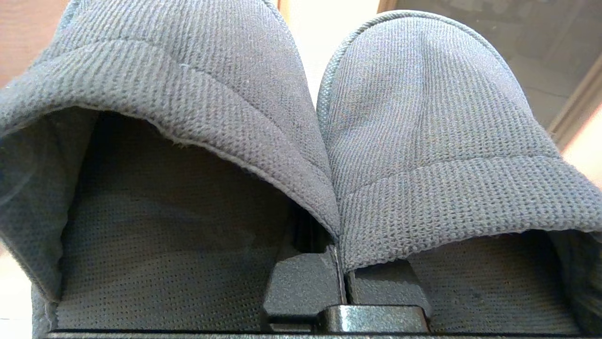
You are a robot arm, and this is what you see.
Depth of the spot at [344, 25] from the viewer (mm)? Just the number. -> 1155
